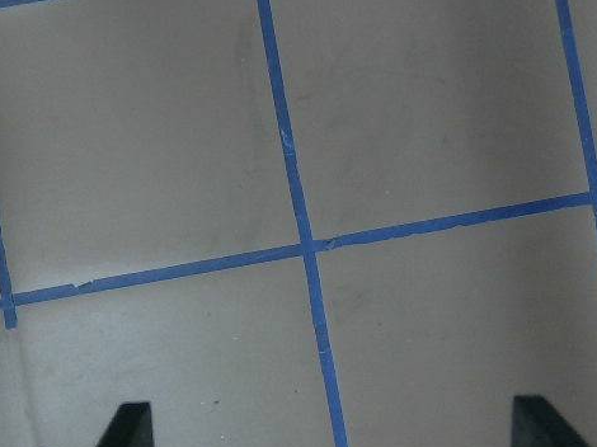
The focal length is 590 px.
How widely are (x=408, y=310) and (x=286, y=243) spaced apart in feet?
0.372

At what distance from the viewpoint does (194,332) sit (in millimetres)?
480

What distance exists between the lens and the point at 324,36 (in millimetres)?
469

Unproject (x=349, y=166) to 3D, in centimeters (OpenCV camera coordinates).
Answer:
(4.1, -4.6, 47.7)

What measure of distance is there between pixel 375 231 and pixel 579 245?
0.550ft

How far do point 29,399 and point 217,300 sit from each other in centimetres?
17.2

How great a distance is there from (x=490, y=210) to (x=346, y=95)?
0.150 m

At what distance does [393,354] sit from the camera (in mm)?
487

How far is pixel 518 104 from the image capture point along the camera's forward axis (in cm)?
47.8

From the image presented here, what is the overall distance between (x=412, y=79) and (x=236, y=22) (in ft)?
0.485

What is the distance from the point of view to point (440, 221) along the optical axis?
48.2cm

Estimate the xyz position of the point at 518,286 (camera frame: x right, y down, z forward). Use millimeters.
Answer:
(179, 51, 488)

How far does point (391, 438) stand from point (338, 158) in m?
0.234

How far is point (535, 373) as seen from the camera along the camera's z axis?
0.493 meters

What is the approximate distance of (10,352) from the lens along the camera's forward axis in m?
0.475

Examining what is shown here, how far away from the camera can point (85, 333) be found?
47.7cm

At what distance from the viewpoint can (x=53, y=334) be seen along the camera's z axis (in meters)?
0.476

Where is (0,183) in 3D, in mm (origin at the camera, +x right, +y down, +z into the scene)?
(-239, -32, 467)
